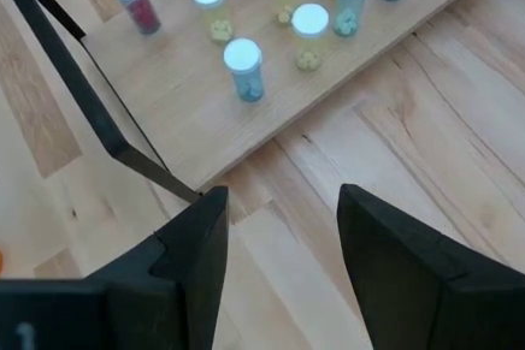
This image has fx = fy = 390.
Query: Estimate the white cap @ x=311, y=15's real width, not how big it looks in the image. Give it in m.
Result: 0.027 m.
Query: what is distance of the white cap @ x=311, y=15 to the camera
Give it in m.
Result: 0.291 m.
